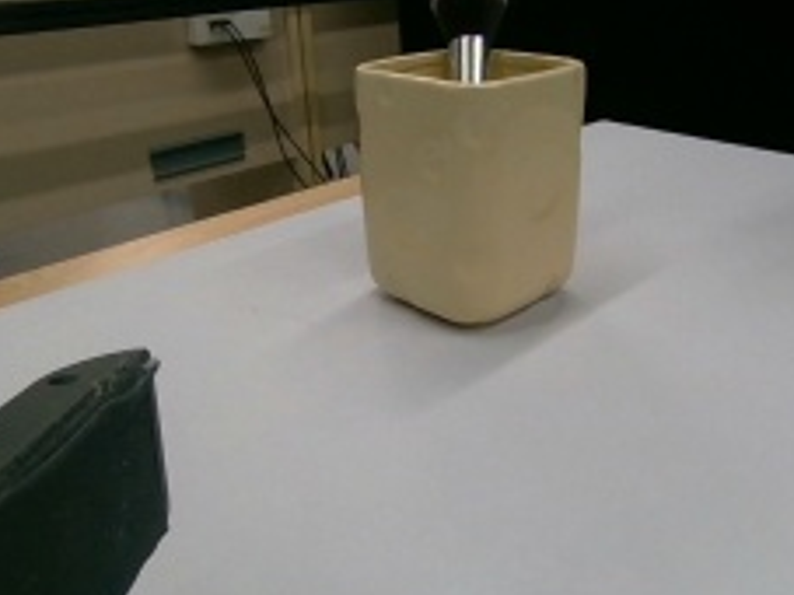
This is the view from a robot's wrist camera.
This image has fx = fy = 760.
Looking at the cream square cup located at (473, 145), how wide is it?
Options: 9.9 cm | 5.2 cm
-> 9.9 cm
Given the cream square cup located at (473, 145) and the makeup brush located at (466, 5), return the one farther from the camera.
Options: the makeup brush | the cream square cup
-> the makeup brush
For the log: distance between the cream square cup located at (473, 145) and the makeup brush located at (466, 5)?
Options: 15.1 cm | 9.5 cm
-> 9.5 cm
